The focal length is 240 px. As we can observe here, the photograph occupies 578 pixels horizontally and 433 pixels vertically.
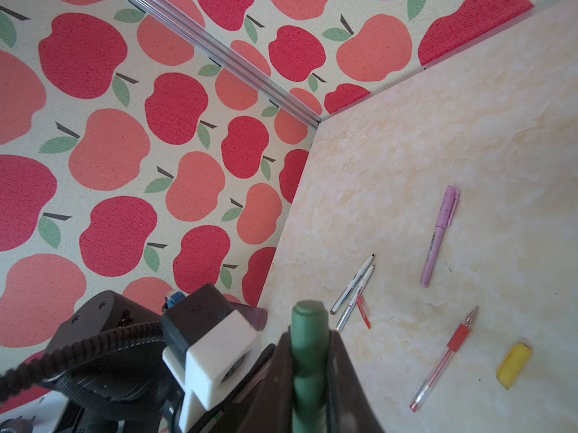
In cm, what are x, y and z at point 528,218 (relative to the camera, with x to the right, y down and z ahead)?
(26.4, 0.3, 24.5)

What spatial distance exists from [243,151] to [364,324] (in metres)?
0.577

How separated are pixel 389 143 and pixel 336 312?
328 mm

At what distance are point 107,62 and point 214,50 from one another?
25.8cm

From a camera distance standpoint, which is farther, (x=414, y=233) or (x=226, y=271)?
(x=226, y=271)

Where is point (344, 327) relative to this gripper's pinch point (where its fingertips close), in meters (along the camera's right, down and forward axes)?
(0.091, 0.134, 0.326)

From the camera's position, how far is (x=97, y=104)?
0.599m

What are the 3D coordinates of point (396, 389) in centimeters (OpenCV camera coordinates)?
(14.1, 21.1, 31.3)

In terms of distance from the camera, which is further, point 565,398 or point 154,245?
point 154,245

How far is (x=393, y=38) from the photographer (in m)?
0.471

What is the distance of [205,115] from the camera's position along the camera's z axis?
70.8 centimetres

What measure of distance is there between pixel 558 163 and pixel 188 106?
76.2 cm

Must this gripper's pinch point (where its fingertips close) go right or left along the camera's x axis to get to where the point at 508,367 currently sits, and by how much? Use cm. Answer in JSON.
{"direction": "right", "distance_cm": 20.2}

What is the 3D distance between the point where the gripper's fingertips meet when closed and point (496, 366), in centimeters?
26.4

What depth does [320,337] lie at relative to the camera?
0.257ft

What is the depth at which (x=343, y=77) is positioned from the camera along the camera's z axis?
626 millimetres

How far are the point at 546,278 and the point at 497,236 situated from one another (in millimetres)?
58

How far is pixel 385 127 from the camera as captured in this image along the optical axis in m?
0.501

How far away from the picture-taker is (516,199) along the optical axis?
260 mm

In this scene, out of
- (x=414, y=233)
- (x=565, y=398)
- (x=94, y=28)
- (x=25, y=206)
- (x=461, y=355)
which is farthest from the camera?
(x=94, y=28)

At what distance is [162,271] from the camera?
0.675 meters

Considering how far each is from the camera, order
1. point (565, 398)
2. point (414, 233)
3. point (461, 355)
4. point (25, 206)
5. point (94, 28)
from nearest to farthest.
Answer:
point (565, 398), point (461, 355), point (414, 233), point (25, 206), point (94, 28)

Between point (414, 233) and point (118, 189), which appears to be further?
point (118, 189)

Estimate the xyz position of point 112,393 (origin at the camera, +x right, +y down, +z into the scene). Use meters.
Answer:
(-0.122, 0.116, 0.186)

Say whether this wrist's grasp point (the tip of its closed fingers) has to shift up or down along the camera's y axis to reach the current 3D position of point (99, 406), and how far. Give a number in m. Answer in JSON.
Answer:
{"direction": "down", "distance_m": 0.079}

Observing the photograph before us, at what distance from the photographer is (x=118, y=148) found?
621 mm

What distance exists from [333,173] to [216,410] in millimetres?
528
